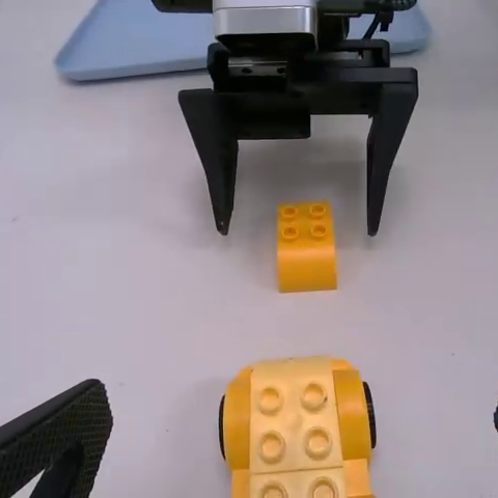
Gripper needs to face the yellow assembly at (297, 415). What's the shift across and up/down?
Left by 0.1 in, then down by 1.7 in
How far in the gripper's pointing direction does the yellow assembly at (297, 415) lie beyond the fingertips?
1.3 in
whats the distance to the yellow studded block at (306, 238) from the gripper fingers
5.2 in
